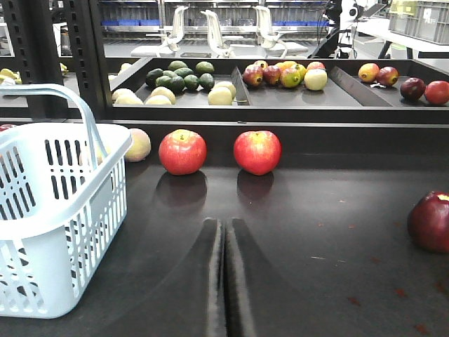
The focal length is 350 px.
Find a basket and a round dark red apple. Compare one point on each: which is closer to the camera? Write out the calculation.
Basket: at (43, 171), depth: about 58.5 cm
Round dark red apple: at (428, 221), depth: about 48.9 cm
Compare the depths: 48.9 < 58.5
Answer: round dark red apple
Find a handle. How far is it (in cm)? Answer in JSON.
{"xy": [22, 89], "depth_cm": 38.5}
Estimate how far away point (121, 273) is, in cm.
47.3
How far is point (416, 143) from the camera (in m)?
0.809
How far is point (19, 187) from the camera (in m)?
0.559
